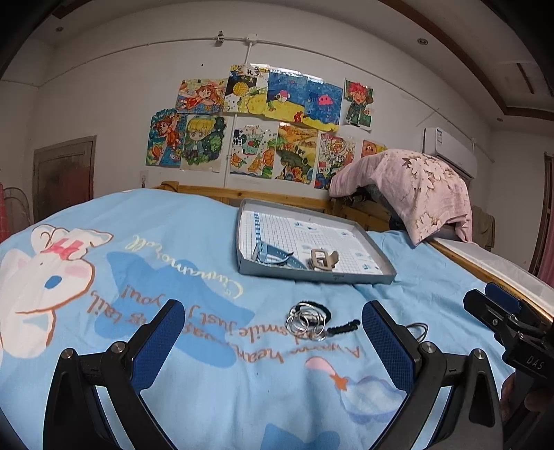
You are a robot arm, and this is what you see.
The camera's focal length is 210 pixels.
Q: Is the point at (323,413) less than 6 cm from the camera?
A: No
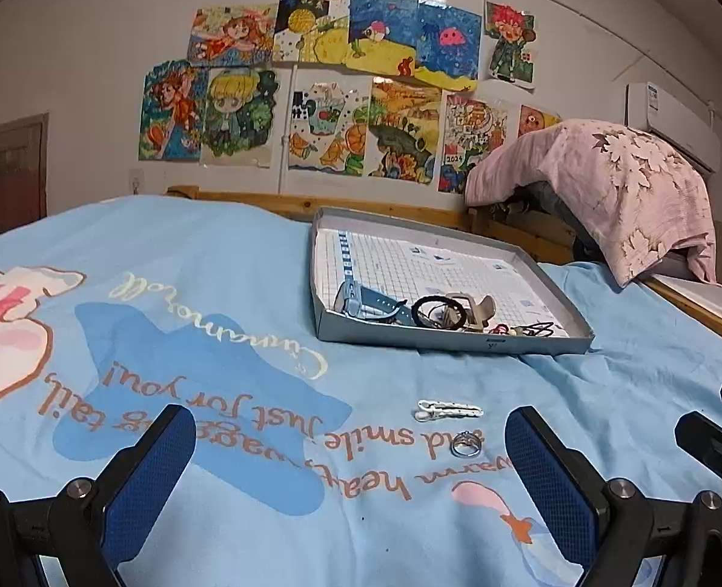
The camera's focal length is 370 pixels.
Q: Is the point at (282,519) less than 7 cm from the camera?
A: No
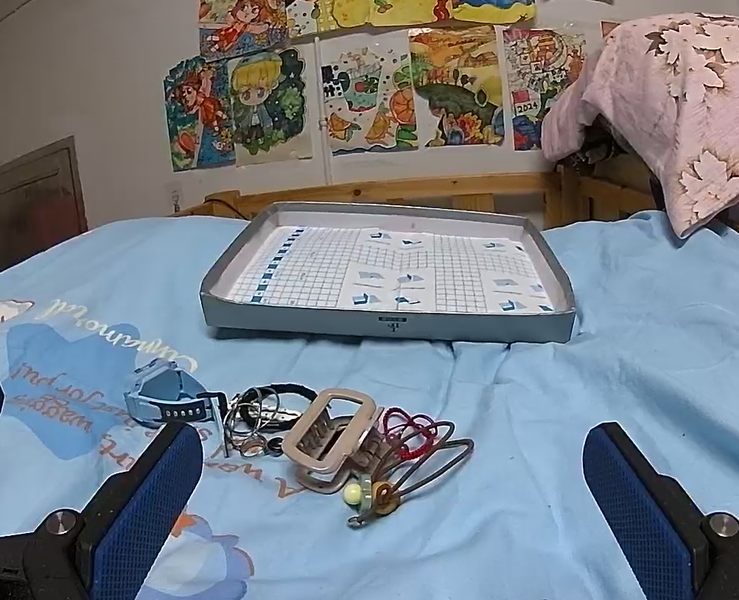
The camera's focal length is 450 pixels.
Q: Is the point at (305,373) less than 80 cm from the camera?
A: Yes
